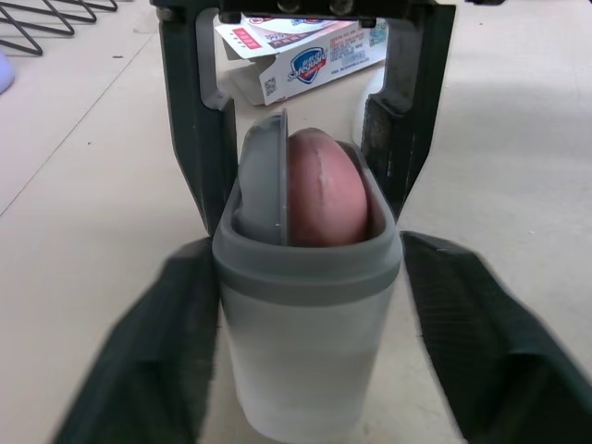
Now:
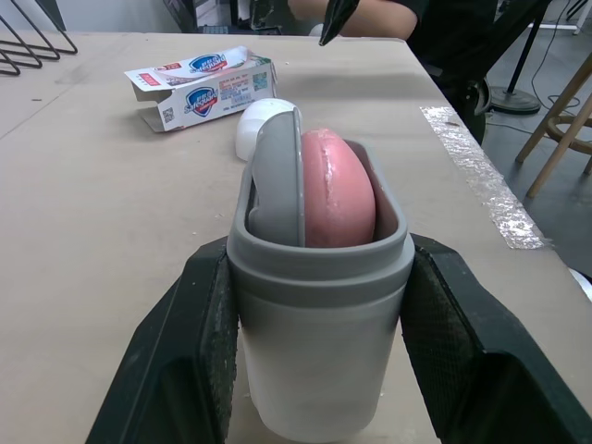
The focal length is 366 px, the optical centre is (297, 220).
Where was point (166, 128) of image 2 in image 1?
[266, 102]
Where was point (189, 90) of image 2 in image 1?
[295, 53]
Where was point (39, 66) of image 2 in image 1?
[114, 8]
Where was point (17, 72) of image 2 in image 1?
[92, 18]
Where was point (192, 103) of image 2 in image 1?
[298, 68]
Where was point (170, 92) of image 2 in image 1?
[274, 57]
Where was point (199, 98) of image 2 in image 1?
[305, 62]
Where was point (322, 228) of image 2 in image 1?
moved
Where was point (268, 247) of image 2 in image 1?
moved
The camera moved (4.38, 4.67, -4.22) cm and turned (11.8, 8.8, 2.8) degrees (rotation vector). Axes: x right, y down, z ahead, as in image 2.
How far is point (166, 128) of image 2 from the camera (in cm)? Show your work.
Same point in image 1: (266, 102)
Lens distortion: small
With the camera's turn undone = (266, 102) rotated by (-11.8, -8.8, -2.8) degrees = (207, 182)
Parallax in y = 182 - 128 = 54 px
Pixels from centre = 182 - 220 = -38 px
Depth = (focal length * move down - pixels from centre * move ahead) / parallax = (366 * 4.67 - (-38) * (-4.22)) / 54 = (1709.22 - 160.36) / 54 = 1548.86 / 54 = 28.7 cm
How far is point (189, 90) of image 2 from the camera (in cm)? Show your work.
Same point in image 1: (295, 53)
Lens distortion: small
With the camera's turn undone = (295, 53) rotated by (-11.8, -8.8, -2.8) degrees = (234, 137)
Parallax in y = 137 - 90 = 47 px
Pixels from centre = 137 - 220 = -83 px
Depth = (focal length * move down - pixels from centre * move ahead) / parallax = (366 * 4.67 - (-83) * (-4.22)) / 47 = (1709.22 - 350.26) / 47 = 1358.96 / 47 = 28.9 cm
